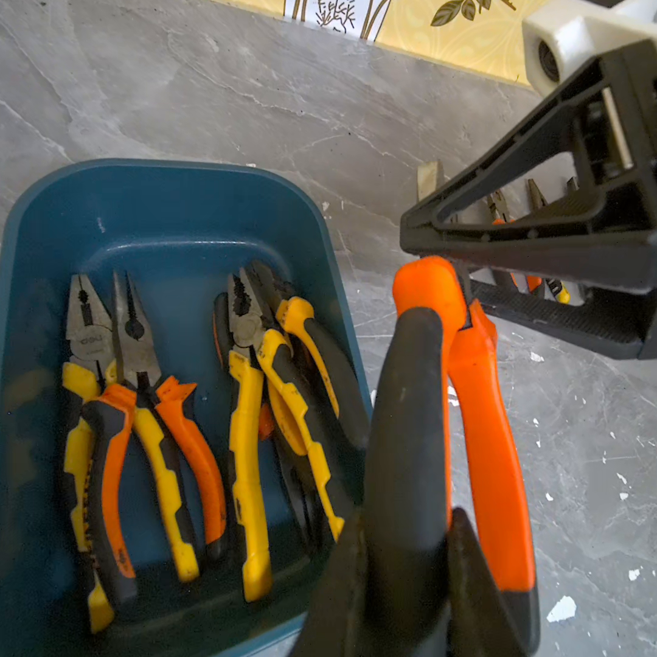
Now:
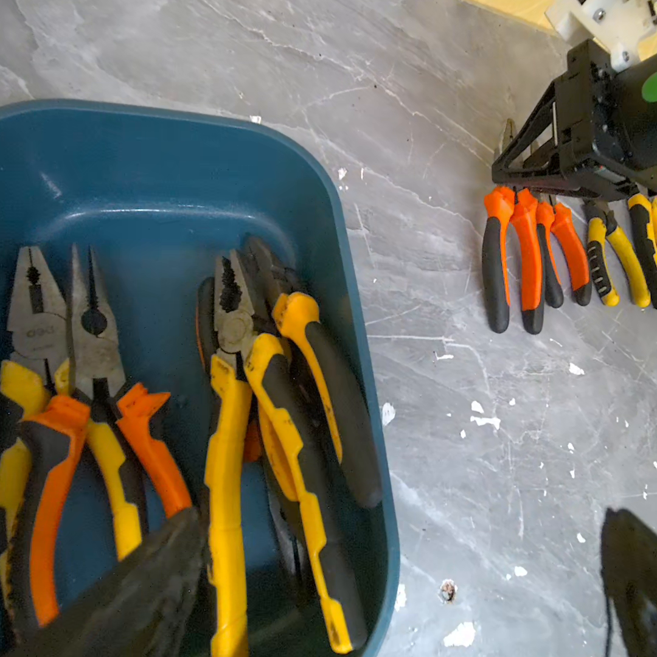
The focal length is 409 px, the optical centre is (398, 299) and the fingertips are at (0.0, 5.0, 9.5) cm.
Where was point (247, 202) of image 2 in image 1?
[249, 233]
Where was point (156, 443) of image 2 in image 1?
[187, 422]
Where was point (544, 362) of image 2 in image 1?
[508, 352]
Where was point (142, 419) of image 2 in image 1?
[176, 402]
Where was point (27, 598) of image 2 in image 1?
[102, 532]
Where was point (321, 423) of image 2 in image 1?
[321, 393]
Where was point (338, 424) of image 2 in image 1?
[334, 389]
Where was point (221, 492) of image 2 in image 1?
[243, 454]
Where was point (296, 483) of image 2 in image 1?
[304, 438]
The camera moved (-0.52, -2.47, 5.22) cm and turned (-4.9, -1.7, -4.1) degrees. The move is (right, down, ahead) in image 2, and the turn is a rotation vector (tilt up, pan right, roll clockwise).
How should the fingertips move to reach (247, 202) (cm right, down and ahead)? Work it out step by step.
Same point in image 1: (249, 233)
Lens distortion: small
With the camera's turn undone = (249, 233) rotated by (4.9, 1.7, 4.1) degrees = (266, 187)
Shift in x = 266 - 247 = 19 px
Pixels from centre = 266 - 398 = -132 px
Depth = (focal length · move right - pixels from centre · move ahead) / shift = (409 · (-0.52) - (-132) · 5.22) / 19 = (-212.68 - (-689.04)) / 19 = 476.36 / 19 = 25.1 cm
Right of the camera ≈ -9.3 cm
Down from the camera ≈ -5.6 cm
From the fingertips = (right, down, depth) - fingertips = (-9.3, -5.6, 25.1) - (0.0, 5.0, 9.5) = (-9.3, -10.6, 15.6) cm
Between the fingers? no
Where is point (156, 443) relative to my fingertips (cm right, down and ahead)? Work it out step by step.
Same point in image 1: (187, 422)
Lens distortion: small
With the camera's turn undone = (187, 422) rotated by (4.9, 1.7, 4.1) degrees = (199, 369)
Shift in y = 369 - 443 = -74 px
Pixels from centre = 369 - 299 = 70 px
Depth = (focal length · move down - pixels from centre · move ahead) / shift = (409 · (-2.47) - 70 · 5.22) / (-74) = (-1010.23 - 365.4) / (-74) = -1375.63 / (-74) = 18.6 cm
Right of the camera ≈ -11.1 cm
Down from the camera ≈ 6.2 cm
From the fingertips = (right, down, depth) - fingertips = (-11.1, 6.2, 18.6) - (0.0, 5.0, 9.5) = (-11.1, 1.2, 9.1) cm
Between the fingers? no
